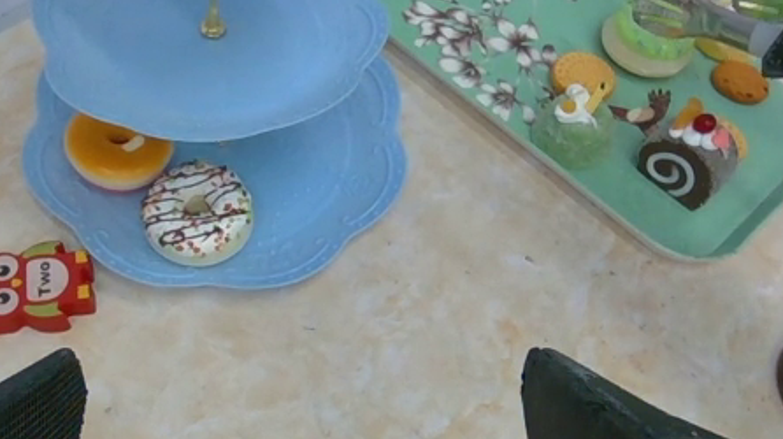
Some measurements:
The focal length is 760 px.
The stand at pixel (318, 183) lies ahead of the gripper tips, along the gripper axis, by 30 cm.
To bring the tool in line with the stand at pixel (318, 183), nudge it right.
